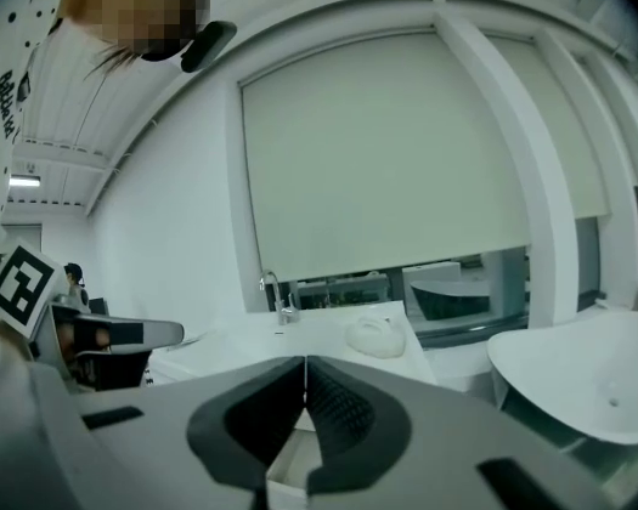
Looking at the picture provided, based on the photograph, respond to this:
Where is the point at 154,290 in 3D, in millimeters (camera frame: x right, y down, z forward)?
(-1389, 291, 1205)

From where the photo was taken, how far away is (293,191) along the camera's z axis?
1024 millimetres

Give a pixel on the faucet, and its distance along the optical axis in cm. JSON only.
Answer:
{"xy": [276, 296], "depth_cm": 78.8}

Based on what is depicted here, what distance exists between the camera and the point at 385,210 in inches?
35.06

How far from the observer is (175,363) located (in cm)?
42.8

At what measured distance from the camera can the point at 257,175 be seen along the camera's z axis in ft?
3.580

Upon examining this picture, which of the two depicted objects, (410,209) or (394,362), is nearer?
(394,362)

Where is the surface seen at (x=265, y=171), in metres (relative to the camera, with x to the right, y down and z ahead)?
(-0.330, -0.527, 1.074)

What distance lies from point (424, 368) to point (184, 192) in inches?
60.31

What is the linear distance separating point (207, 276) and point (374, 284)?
1.266 metres

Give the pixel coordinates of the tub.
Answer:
[605,374]

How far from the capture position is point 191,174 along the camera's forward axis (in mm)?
1041

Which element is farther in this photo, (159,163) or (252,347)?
(159,163)

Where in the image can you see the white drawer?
(288,485)

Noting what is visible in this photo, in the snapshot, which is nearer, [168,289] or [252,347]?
[252,347]

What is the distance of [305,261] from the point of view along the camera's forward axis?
1016 millimetres

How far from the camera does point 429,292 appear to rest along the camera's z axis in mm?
1476

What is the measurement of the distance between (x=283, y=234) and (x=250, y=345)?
2.042 ft

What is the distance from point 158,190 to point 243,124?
88.1 cm

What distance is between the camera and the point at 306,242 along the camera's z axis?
101.0 centimetres
